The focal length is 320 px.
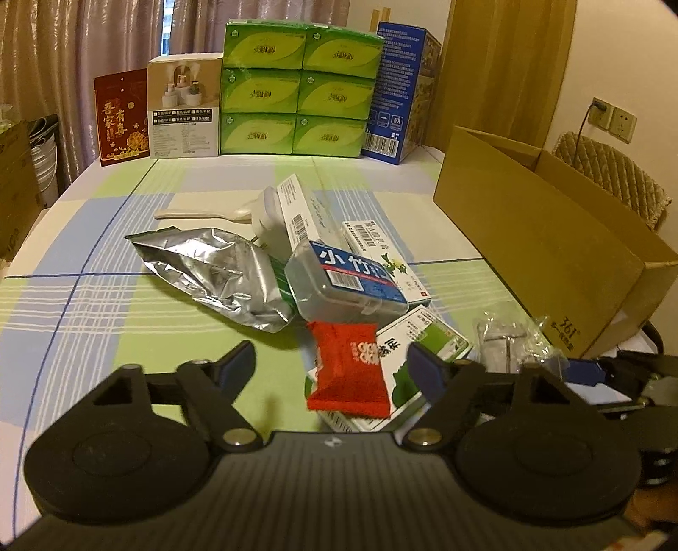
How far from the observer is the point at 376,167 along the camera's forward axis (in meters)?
0.56

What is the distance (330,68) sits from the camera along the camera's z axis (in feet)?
1.49

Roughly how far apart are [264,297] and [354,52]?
44.8 cm

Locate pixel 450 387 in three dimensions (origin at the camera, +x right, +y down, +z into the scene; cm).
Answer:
(3.4, 3.4, 8.2)

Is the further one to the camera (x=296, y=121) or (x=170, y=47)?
(x=170, y=47)

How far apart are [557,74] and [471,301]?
0.95m

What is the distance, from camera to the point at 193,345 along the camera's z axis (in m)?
0.22

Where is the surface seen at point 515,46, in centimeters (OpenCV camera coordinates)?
(50.0, -61.5, 60.0)

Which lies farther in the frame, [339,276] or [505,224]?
[505,224]

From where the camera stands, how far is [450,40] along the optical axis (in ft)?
1.88

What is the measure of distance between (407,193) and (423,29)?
0.31 metres

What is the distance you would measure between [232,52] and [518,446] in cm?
55.3

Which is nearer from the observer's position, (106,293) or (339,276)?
(339,276)

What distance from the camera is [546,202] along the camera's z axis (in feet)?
0.85

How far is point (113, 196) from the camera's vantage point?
0.37 meters

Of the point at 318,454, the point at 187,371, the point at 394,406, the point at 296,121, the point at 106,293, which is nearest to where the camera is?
the point at 318,454

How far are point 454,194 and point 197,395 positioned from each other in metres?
0.43

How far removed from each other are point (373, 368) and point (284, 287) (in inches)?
3.74

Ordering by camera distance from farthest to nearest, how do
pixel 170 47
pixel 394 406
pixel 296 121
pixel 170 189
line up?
1. pixel 170 47
2. pixel 296 121
3. pixel 170 189
4. pixel 394 406

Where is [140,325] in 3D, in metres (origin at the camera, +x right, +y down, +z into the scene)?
(-0.157, 0.045, 0.221)

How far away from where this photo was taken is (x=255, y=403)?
19.0cm

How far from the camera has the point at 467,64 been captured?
0.62m

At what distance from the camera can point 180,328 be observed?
0.23 metres
